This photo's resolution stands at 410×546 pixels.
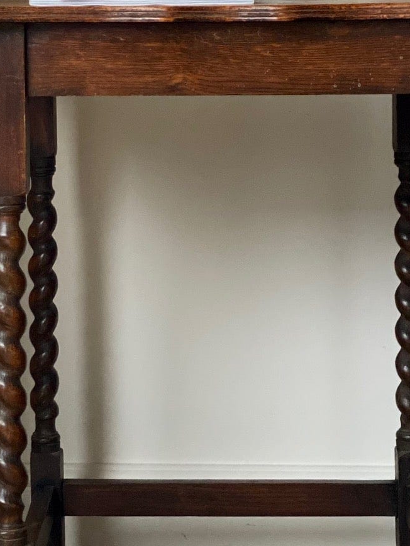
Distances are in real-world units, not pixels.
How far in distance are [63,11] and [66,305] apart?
0.66 m

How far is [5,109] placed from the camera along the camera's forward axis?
1.29 metres

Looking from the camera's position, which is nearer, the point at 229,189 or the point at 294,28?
the point at 294,28

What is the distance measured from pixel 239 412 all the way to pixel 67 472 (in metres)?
0.27

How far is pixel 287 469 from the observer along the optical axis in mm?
1856

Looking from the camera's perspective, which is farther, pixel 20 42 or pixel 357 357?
pixel 357 357

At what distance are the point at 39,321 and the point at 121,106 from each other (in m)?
0.35

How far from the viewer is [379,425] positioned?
1.85 metres

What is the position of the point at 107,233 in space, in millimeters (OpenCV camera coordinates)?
(-142, -58, 1837)

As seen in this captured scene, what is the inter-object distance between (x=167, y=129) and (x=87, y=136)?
0.12m

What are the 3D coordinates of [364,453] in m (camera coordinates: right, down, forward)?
(0.23, 0.26, 1.85)

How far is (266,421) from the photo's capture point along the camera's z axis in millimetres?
1854

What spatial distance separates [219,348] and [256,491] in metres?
0.26

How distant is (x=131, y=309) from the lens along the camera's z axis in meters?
1.85

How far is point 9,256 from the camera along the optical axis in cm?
133

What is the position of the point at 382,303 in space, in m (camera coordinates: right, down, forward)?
(0.26, 0.04, 1.84)

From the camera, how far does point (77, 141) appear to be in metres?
1.82

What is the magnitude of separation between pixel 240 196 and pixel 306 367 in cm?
27

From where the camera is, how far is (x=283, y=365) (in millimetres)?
1846

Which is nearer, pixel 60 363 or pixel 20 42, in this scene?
pixel 20 42

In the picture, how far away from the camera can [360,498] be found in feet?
5.49
